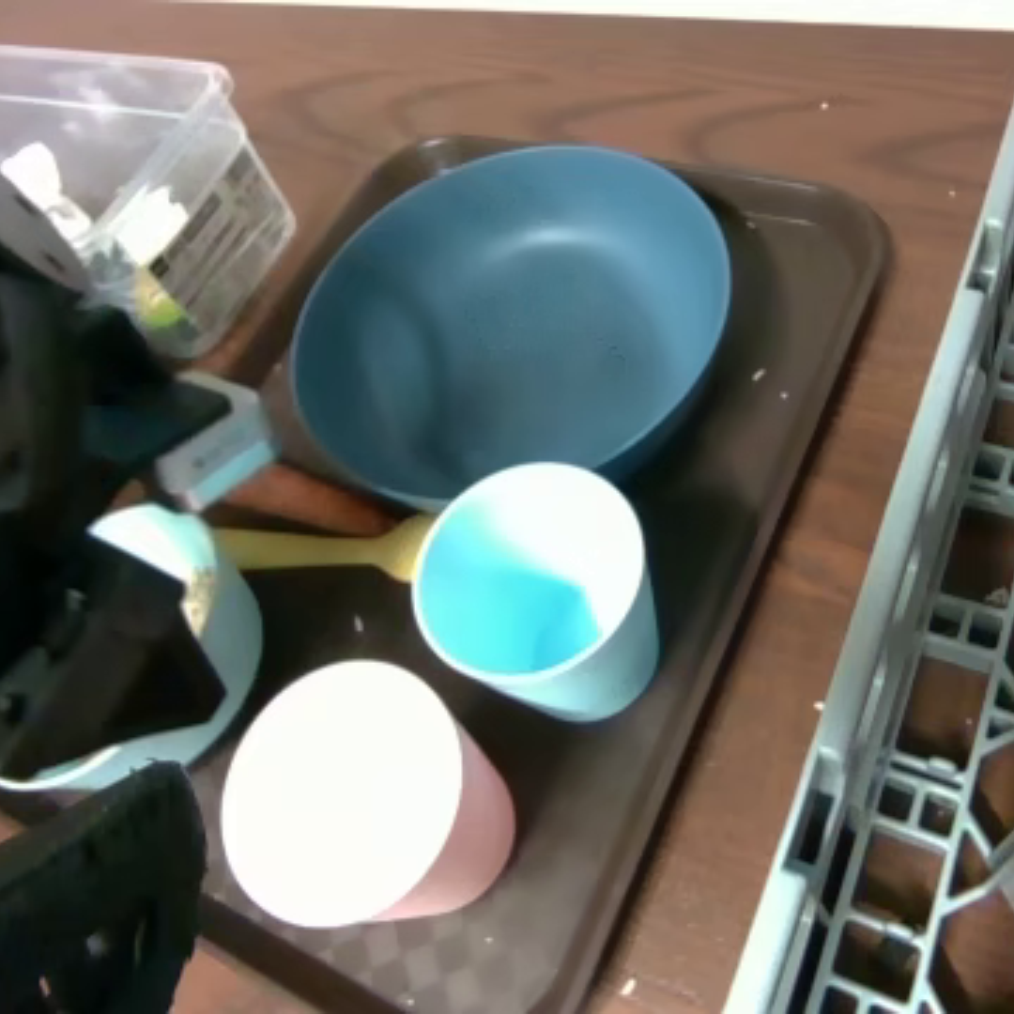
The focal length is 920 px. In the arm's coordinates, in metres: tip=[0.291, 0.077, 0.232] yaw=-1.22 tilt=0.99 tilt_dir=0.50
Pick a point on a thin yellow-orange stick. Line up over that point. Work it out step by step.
Thin yellow-orange stick: pixel (311, 553)
Going straight down, the gripper lands at: (768, 962)
Error right in the picture ≈ -0.201 m
Error up in the picture ≈ 0.173 m
Picture right, in the arm's axes = (cos(yaw), sin(yaw)) = (cos(-1.22), sin(-1.22)) = (0.344, -0.939)
Picture up, in the arm's axes = (-sin(yaw), cos(yaw)) = (0.939, 0.344)
Move = error right × picture right + error up × picture up = -0.201 × (0.344, -0.939) + 0.173 × (0.939, 0.344) = (0.093, 0.248) m
Target = tip + move = (0.291, 0.077) + (0.093, 0.248) = (0.384, 0.325) m
Length of the move = √(0.093² + 0.248²) = 0.265 m
Lined up to begin with (within 0.02 m)? 0.265 ≥ 0.02, so no
